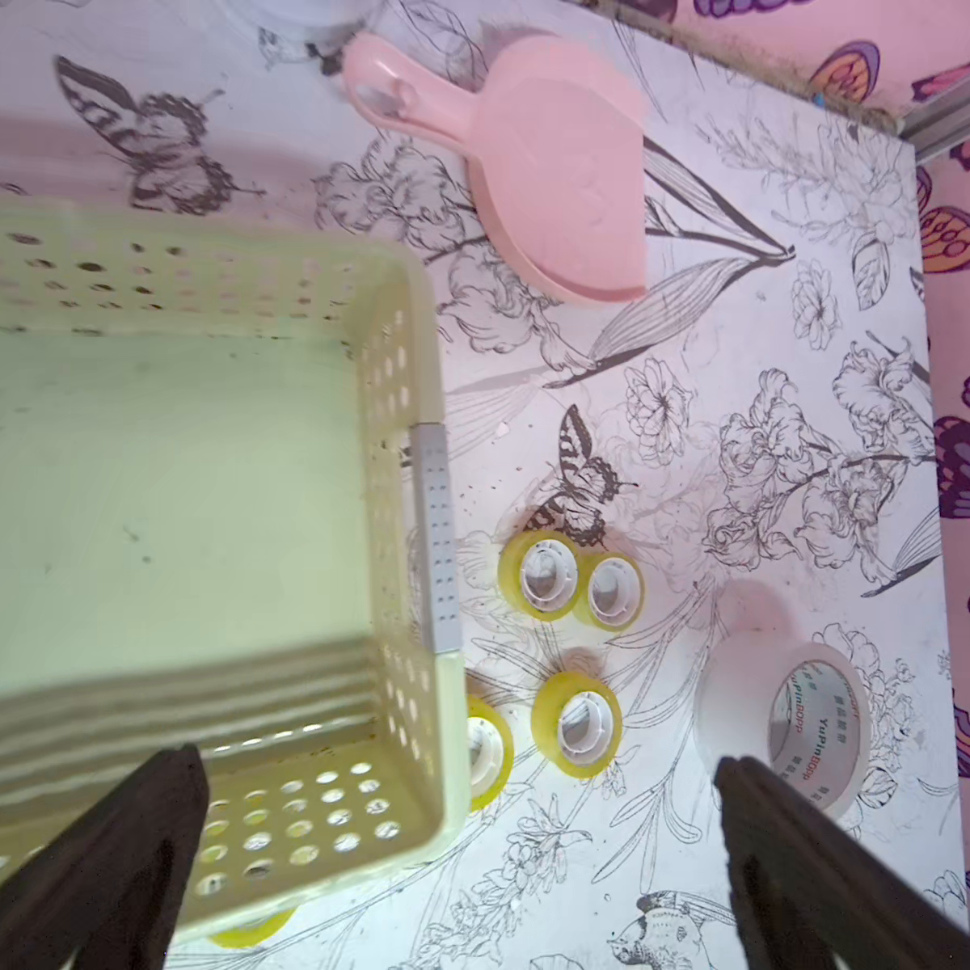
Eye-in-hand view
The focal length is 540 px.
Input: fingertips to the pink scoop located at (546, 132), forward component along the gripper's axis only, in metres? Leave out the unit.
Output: 0.317
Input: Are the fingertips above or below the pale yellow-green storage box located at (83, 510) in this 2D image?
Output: below
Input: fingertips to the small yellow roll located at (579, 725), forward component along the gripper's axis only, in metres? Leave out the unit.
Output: 0.154
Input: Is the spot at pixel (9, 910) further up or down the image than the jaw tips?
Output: down
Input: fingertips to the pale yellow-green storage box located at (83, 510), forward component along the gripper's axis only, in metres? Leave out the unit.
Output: 0.136
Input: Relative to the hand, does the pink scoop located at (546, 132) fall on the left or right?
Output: right
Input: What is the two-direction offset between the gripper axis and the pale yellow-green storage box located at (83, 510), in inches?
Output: left: 6.3, down: 1.1
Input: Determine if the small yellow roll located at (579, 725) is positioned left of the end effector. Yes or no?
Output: no
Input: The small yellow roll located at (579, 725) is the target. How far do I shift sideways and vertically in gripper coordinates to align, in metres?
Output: right: 0.067, down: 0.171
